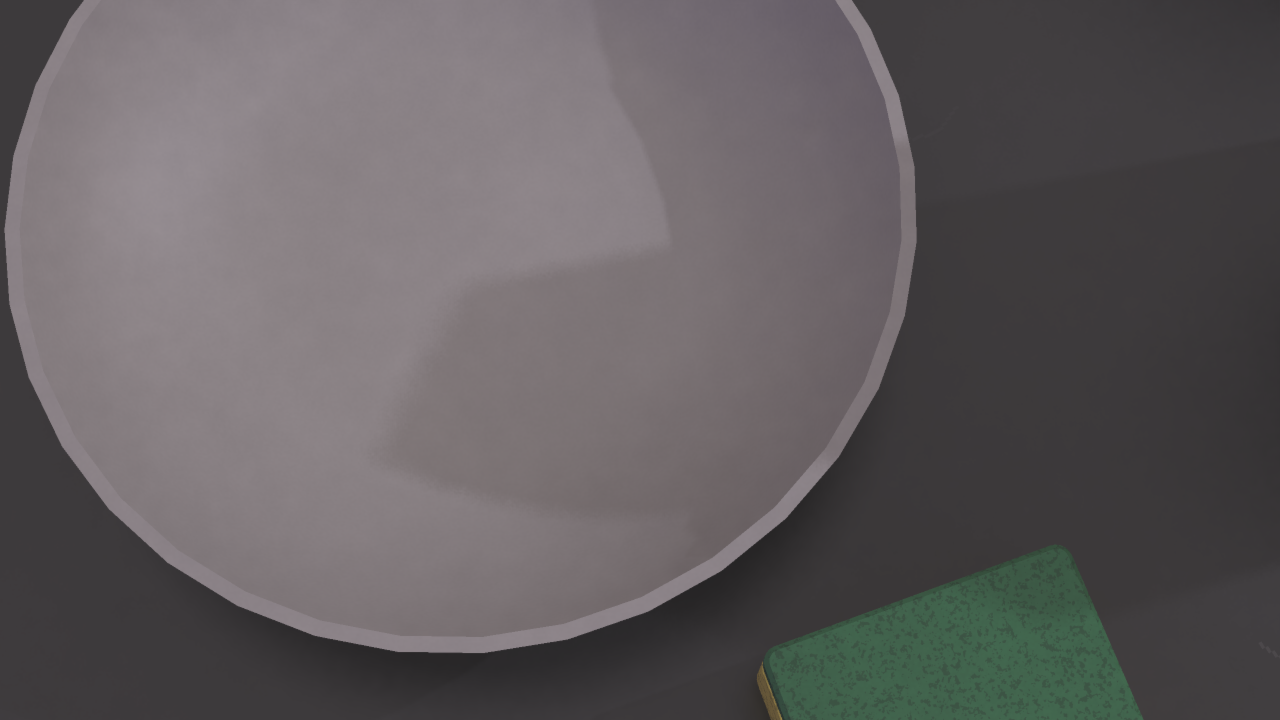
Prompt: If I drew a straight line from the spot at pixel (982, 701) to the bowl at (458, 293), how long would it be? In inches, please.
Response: 5.5 inches.

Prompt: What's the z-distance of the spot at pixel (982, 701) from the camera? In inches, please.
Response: 14.2 inches.

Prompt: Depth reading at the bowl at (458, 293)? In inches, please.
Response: 16.2 inches.

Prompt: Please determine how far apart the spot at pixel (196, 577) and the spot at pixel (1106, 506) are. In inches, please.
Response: 7.4 inches.

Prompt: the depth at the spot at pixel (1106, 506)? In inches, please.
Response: 15.7 inches.

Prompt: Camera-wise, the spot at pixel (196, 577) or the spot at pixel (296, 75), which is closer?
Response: The spot at pixel (196, 577).

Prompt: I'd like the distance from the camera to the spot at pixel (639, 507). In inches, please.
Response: 15.2 inches.

